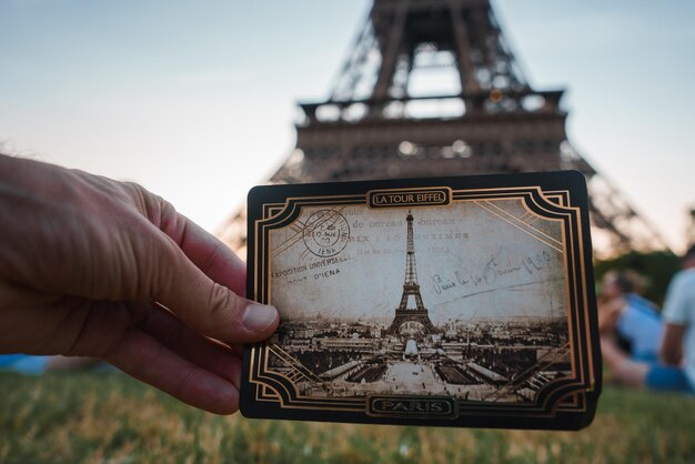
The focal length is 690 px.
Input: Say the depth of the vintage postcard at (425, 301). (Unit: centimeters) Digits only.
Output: 29.5
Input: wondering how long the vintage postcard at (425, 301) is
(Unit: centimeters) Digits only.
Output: 14.8
